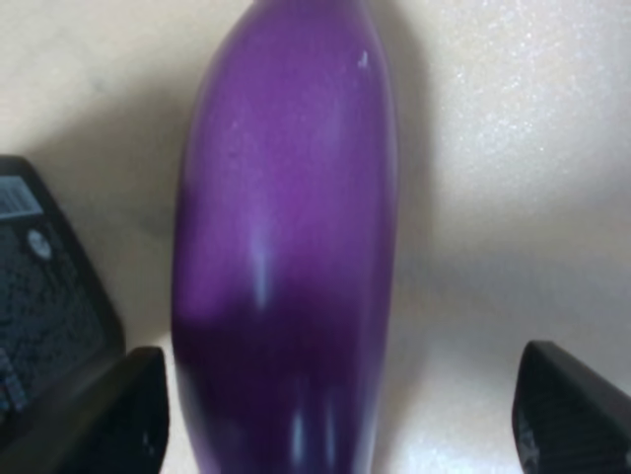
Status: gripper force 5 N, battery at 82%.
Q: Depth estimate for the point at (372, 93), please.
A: From the lens, the point at (372, 93) is about 122mm away.
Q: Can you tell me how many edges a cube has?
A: 12 edges
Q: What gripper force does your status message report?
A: The reported gripper force is 5 N.
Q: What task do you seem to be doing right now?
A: Reaching to grasp an item
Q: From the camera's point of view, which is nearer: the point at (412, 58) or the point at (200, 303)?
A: The point at (412, 58) and the point at (200, 303) differ in depth, and the closer of them is the point at (200, 303).
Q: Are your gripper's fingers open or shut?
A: Open
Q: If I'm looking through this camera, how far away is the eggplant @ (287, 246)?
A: Along the camera's viewing axis, the eggplant @ (287, 246) is 114mm out.
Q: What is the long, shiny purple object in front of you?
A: It looks like an eggplant.
